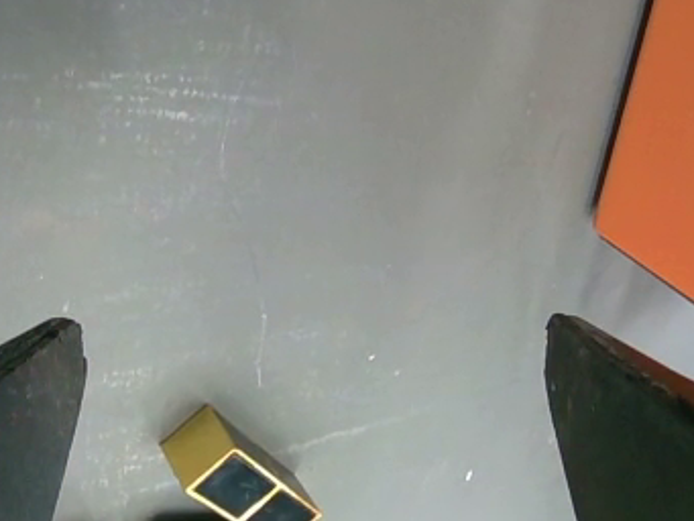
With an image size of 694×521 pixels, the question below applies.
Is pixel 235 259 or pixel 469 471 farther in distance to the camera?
pixel 469 471

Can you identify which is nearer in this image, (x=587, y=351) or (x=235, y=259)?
(x=587, y=351)

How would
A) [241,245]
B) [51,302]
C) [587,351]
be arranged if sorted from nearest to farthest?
[587,351] → [51,302] → [241,245]

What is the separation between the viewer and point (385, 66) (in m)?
0.241

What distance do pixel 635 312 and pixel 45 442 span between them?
14.34 inches

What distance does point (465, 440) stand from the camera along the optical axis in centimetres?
40.4

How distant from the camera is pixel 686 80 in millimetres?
284

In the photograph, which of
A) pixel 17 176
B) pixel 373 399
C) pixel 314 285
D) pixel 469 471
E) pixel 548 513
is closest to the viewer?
pixel 17 176

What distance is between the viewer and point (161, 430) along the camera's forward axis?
0.904 feet

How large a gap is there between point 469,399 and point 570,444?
0.252 metres

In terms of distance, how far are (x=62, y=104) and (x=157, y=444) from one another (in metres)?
0.136

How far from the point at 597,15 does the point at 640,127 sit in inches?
1.99

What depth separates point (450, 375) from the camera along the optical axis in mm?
362

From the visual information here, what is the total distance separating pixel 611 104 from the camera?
0.315 m

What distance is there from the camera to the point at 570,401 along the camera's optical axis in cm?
13.4

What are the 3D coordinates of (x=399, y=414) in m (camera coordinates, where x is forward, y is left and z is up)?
(0.356, -0.023, -0.068)

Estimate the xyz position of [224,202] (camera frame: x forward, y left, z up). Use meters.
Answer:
(0.236, 0.037, 0.017)

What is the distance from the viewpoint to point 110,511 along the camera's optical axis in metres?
0.285

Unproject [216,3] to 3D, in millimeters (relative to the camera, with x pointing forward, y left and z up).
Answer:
(198, 33, 65)

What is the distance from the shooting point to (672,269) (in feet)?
1.031

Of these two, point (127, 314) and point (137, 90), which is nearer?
point (137, 90)

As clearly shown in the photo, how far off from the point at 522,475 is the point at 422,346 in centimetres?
17.3

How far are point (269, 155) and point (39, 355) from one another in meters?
0.122
